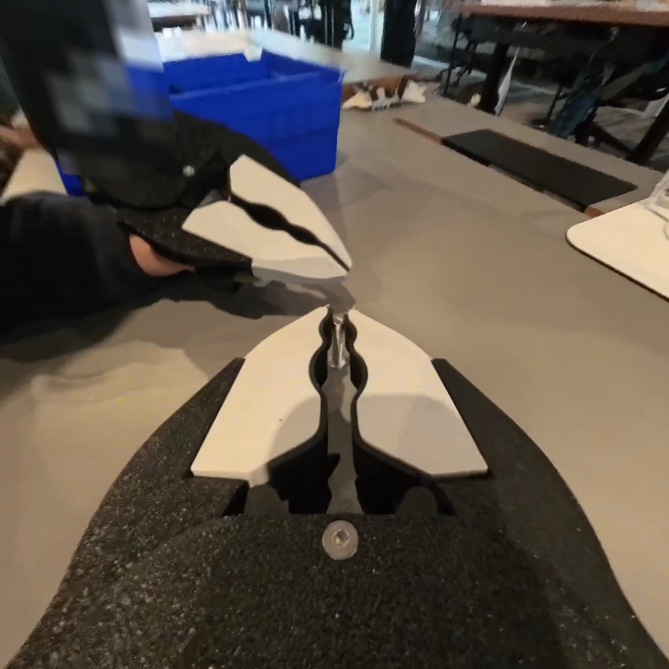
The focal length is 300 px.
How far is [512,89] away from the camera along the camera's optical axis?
333.1 cm

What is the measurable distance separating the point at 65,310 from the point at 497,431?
0.294m

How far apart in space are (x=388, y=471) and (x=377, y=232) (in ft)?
0.906

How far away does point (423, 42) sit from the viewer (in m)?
4.516

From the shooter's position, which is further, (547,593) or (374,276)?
(374,276)

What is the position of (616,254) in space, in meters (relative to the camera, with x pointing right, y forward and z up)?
(0.254, 0.261, 0.072)

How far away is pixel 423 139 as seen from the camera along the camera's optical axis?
47.5cm

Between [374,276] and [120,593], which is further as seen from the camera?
[374,276]

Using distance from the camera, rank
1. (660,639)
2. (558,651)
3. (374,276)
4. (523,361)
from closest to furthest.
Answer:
1. (558,651)
2. (660,639)
3. (523,361)
4. (374,276)

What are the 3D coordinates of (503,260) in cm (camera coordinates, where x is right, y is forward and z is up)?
(15.5, 26.7, 6.7)

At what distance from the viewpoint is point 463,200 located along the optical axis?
0.342m

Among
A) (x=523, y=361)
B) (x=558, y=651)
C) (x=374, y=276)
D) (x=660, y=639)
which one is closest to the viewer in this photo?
(x=558, y=651)

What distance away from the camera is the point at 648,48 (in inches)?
41.72

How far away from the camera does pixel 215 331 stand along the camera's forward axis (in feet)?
0.734

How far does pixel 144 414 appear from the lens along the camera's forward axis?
183 millimetres

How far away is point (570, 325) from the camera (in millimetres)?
215

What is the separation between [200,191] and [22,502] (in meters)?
0.188

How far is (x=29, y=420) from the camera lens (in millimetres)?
183

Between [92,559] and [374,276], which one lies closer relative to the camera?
[92,559]

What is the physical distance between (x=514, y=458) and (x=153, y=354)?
222mm

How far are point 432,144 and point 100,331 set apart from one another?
49.9 centimetres

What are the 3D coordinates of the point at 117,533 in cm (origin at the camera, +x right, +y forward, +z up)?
(-3.8, 5.4, -3.5)

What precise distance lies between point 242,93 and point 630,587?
1.391ft
